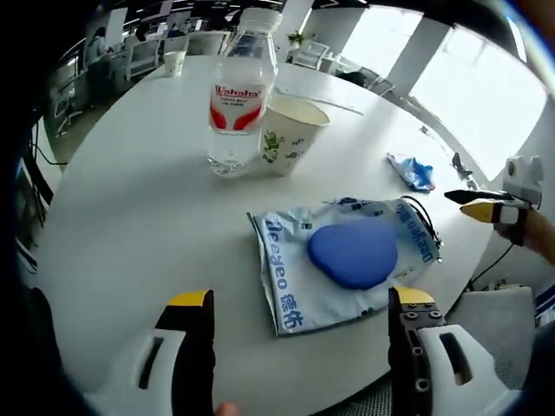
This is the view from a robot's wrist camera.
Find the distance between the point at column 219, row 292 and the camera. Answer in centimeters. 12.9 centimeters
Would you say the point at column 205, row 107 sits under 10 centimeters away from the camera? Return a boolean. False
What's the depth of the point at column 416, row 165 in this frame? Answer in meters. 0.346 meters
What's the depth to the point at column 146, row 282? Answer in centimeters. 10.8 centimeters
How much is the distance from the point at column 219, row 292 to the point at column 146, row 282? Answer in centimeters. 6.7 centimeters
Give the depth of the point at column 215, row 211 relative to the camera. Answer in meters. 0.168 meters
